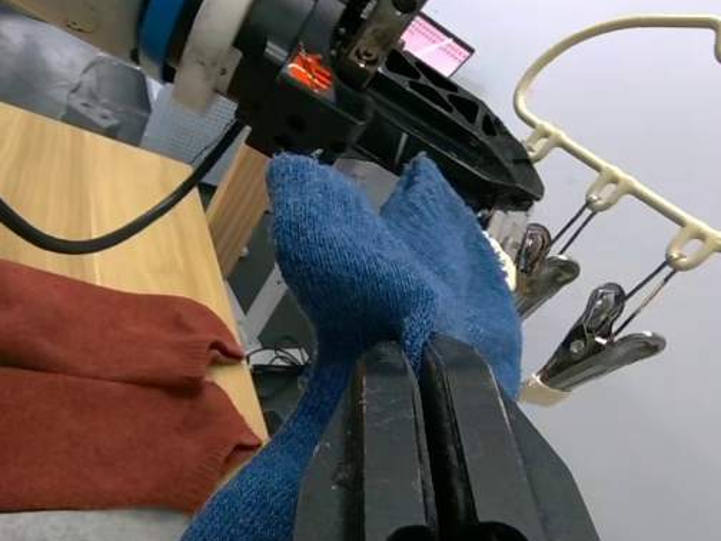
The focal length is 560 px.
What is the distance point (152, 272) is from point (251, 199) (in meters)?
0.124

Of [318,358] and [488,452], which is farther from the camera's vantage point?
[318,358]

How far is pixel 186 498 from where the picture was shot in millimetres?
277

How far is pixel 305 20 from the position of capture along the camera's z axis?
0.158 metres

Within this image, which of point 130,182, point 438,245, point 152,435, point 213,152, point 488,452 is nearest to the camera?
point 488,452

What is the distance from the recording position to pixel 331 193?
112 mm

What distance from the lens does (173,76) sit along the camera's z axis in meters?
0.174

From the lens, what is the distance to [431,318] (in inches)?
3.99

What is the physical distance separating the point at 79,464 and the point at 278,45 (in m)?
0.221

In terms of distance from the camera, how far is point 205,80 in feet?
0.554

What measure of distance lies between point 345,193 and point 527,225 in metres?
0.103

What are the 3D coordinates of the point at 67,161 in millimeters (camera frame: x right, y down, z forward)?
(-243, -91, 470)

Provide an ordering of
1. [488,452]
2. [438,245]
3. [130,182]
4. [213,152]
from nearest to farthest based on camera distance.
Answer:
1. [488,452]
2. [438,245]
3. [213,152]
4. [130,182]

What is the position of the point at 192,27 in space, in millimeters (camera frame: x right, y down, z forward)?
(-47, -68, 160)

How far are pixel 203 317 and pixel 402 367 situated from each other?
13.20 inches

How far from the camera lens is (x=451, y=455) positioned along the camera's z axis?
0.066 meters

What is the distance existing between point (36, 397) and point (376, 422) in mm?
272

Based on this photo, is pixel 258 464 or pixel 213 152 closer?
pixel 258 464

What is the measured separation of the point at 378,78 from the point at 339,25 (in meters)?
0.018

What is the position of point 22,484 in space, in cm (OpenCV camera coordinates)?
(-15.2, 9.6, 24.8)

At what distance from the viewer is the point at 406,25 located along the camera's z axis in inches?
6.10

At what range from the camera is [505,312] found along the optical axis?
0.456ft

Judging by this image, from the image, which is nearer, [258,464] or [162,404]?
[258,464]
